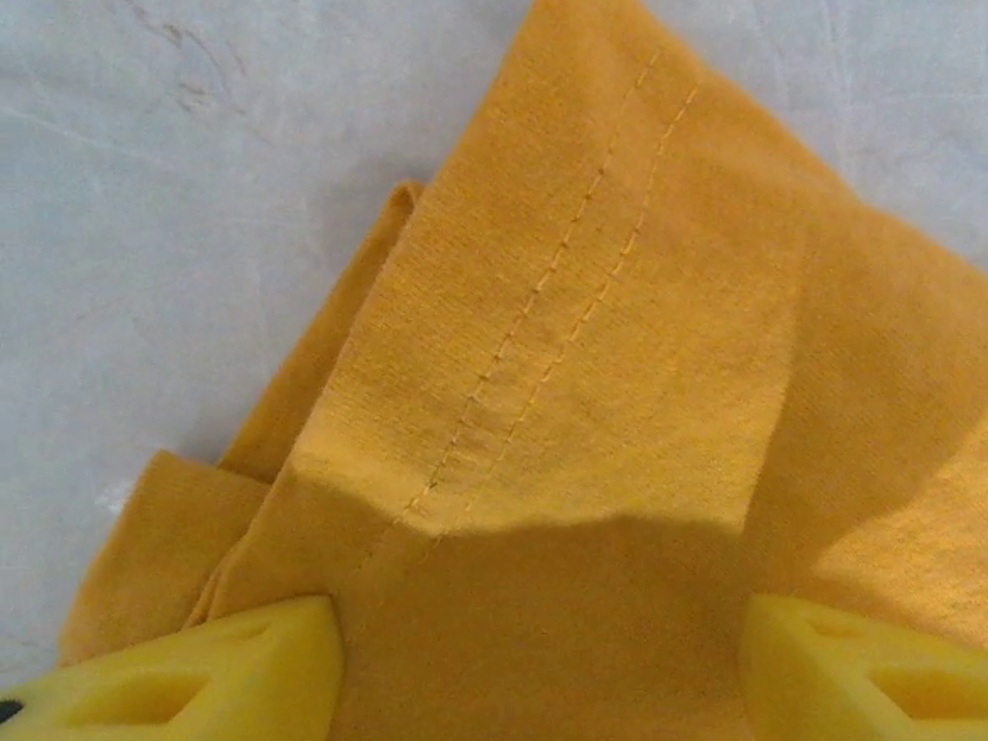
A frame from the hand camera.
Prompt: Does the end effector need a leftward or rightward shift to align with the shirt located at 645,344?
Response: Right

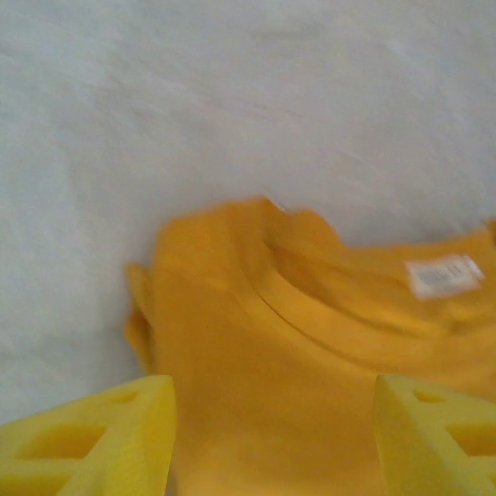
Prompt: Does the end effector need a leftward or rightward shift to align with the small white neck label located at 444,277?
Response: Right

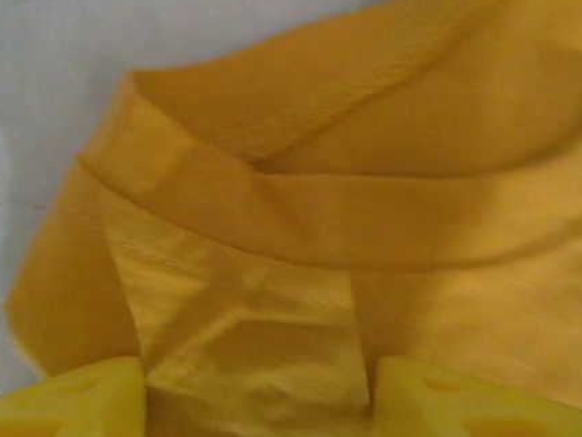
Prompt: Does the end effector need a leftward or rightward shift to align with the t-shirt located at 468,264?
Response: Right

